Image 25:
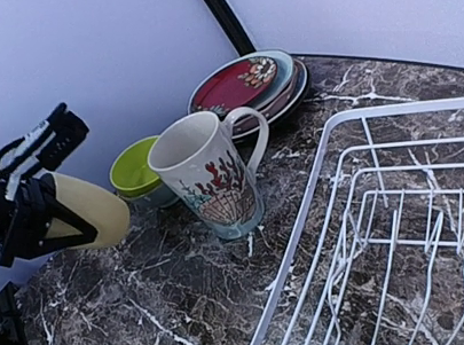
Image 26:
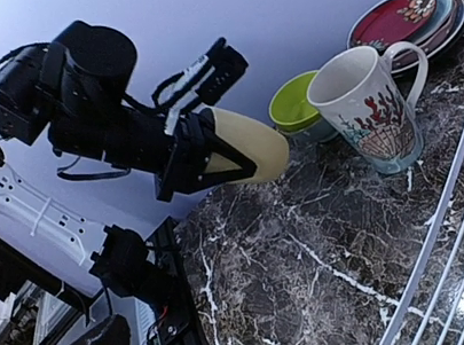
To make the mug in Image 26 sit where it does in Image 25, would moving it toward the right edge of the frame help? no
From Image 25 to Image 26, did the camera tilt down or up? down
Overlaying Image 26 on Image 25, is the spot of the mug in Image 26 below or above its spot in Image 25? above
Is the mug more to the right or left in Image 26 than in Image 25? right
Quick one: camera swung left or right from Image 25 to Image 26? left
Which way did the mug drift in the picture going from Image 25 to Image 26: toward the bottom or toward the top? toward the top
